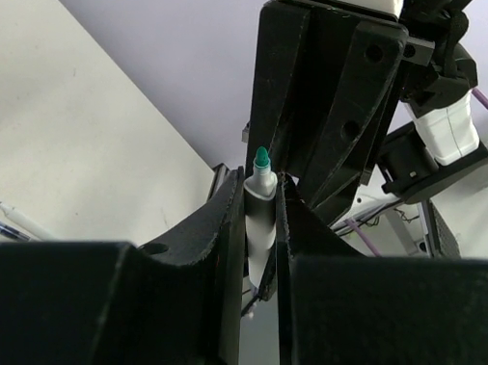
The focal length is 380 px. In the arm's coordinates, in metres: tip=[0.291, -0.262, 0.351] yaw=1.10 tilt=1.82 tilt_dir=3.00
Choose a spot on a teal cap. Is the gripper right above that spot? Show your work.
Teal cap: pixel (261, 162)
Where the gripper would land: left of the image
Gap right in the image: about -0.012 m, after correcting for the viewing angle (in raw pixels, the point is right of the landing spot)
Gap up in the image: about -0.009 m
Image right, in the arm's axes = (cos(yaw), sin(yaw)) = (cos(1.10), sin(1.10)) = (0.454, 0.891)
Image up, in the arm's axes = (-sin(yaw), cos(yaw)) = (-0.891, 0.454)
Move = gap right * image right + gap up * image up = -0.012 * (0.454, 0.891) + (-0.009) * (-0.891, 0.454) = (0.003, -0.015) m
New position = tip + move = (0.291, -0.262) + (0.003, -0.015) = (0.294, -0.277) m
Length of the move = sqrt(0.003^2 + (-0.015)^2) = 0.015 m
Lined up (within 0.02 m)? 0.015 < 0.02, so yes
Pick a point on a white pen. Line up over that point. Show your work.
White pen: pixel (11, 211)
Where the gripper would land: left of the image
Gap right in the image: about -0.034 m, after correcting for the viewing angle (in raw pixels, the point is right of the landing spot)
Gap up in the image: about 0.197 m
Image right, in the arm's axes = (cos(yaw), sin(yaw)) = (cos(1.10), sin(1.10)) = (0.454, 0.891)
Image up, in the arm's axes = (-sin(yaw), cos(yaw)) = (-0.891, 0.454)
Move = gap right * image right + gap up * image up = -0.034 * (0.454, 0.891) + 0.197 * (-0.891, 0.454) = (-0.191, 0.059) m
New position = tip + move = (0.291, -0.262) + (-0.191, 0.059) = (0.100, -0.203) m
Length of the move = sqrt((-0.191)^2 + 0.059^2) = 0.200 m
Lined up before the move (within 0.02 m)? 0.200 >= 0.02, so no
